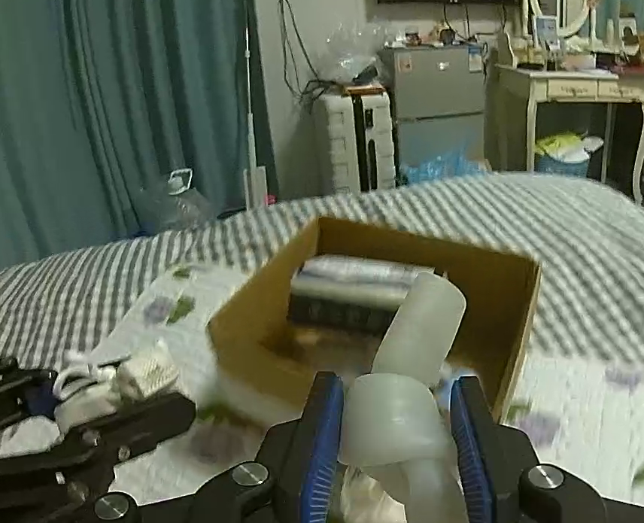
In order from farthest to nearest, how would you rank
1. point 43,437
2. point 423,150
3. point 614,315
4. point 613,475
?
point 423,150 > point 614,315 > point 43,437 > point 613,475

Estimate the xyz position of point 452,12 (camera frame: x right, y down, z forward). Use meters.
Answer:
(0.583, -1.201, 1.932)

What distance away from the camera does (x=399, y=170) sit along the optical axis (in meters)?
1.896

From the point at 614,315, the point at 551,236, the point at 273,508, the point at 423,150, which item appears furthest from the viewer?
the point at 423,150

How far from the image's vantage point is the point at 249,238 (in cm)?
61.9

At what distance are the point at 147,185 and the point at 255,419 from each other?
2092mm

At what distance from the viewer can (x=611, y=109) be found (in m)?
2.047

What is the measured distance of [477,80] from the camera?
1.782 m

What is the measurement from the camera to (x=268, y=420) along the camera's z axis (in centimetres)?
34.9

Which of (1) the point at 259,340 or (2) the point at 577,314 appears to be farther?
(2) the point at 577,314

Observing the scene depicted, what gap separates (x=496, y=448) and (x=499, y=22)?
239.2 centimetres

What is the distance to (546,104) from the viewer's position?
6.413 ft

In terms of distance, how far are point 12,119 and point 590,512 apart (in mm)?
1849

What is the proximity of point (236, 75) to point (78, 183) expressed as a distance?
91.2cm

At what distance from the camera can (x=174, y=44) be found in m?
1.941

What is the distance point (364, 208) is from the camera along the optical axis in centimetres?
69.4

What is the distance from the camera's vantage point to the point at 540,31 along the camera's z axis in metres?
1.898

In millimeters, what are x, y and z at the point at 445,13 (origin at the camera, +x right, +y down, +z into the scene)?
(550, -1189, 1935)

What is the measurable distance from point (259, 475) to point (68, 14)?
2.383 m

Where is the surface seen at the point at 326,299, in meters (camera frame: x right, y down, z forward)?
(0.003, 0.029, 0.352)

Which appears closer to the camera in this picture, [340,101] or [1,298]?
[1,298]

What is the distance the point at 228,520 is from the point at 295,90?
219.1cm

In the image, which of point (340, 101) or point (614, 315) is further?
point (340, 101)
